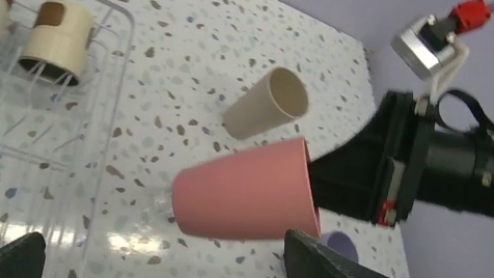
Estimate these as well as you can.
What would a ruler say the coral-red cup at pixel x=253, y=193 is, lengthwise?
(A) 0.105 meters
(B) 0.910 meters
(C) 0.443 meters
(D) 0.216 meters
A
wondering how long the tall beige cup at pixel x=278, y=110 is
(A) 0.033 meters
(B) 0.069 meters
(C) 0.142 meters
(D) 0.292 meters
C
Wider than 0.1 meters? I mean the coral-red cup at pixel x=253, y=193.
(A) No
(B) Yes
A
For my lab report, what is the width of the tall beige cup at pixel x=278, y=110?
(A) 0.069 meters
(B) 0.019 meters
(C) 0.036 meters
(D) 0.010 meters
A
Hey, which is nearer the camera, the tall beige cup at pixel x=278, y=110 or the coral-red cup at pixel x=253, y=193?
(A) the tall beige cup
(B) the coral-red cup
B
